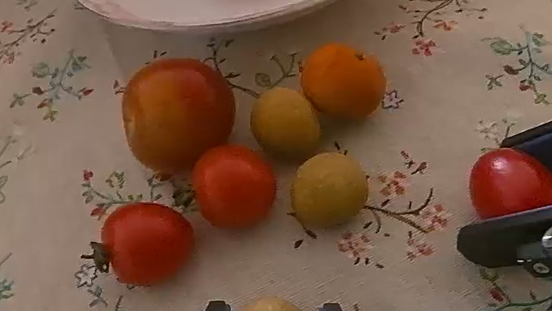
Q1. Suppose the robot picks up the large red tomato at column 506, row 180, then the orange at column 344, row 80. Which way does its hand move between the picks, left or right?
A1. left

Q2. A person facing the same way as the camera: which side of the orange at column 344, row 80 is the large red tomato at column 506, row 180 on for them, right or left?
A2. right

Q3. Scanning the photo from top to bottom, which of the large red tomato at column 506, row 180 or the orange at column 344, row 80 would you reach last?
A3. the large red tomato

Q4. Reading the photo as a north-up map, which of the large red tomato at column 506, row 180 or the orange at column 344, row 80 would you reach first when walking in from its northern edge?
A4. the orange

